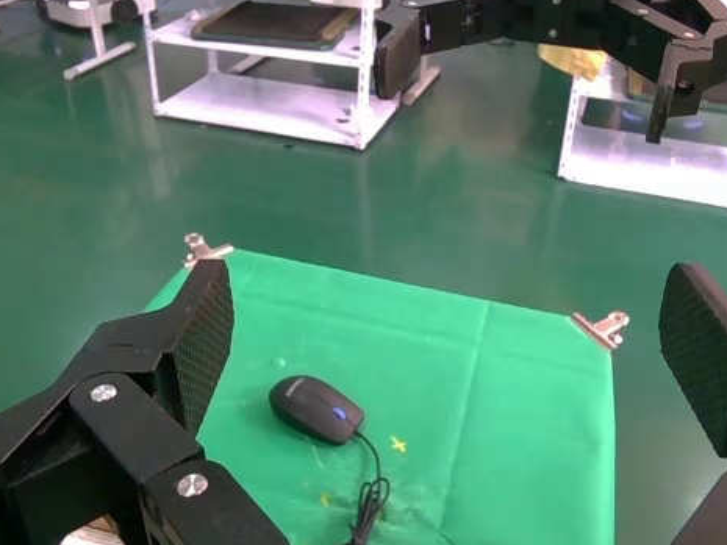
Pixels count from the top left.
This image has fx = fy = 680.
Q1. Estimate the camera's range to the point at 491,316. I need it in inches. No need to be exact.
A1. The depth is 35in.

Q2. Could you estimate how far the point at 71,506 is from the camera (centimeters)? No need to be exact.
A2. Roughly 11cm from the viewpoint.

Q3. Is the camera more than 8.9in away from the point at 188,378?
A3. no

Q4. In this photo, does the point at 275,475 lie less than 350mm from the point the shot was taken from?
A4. no

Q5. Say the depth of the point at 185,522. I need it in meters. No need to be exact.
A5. Roughly 0.08m from the viewpoint.

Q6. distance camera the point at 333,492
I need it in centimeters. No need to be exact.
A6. The depth is 67cm.

